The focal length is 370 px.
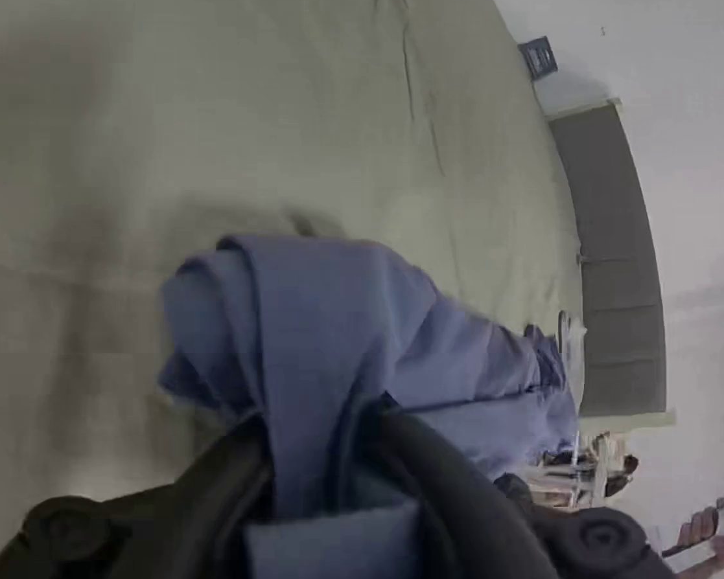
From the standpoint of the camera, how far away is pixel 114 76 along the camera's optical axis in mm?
86

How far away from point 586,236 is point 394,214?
1.14 metres

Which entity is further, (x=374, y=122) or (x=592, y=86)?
(x=592, y=86)

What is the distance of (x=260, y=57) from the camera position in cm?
13.5

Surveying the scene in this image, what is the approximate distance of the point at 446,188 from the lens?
0.29m

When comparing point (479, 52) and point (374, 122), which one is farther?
point (479, 52)

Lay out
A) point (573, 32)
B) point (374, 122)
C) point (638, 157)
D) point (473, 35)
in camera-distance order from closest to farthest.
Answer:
point (374, 122) < point (473, 35) < point (573, 32) < point (638, 157)

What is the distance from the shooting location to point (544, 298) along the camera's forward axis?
62.7cm

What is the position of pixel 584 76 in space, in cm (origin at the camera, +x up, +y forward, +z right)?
(78.4, 109.2, 88.6)

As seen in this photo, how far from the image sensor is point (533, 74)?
114.2cm

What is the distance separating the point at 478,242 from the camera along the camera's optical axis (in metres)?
0.34

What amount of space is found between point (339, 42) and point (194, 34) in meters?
0.10

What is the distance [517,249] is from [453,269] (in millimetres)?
239

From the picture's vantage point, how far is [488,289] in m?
0.35

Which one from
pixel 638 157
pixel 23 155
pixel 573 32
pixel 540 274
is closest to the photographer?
pixel 23 155

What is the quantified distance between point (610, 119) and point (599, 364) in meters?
0.91

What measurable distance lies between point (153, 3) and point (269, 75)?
62 mm

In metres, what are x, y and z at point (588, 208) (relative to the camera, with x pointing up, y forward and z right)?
(0.251, 1.097, 0.785)

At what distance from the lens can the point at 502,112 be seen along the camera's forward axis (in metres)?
0.51

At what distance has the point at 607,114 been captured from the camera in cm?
112.1

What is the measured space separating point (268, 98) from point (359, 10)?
12.6 cm

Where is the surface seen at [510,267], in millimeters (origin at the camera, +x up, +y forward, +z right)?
(23, 436, 185)

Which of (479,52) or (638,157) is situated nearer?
(479,52)
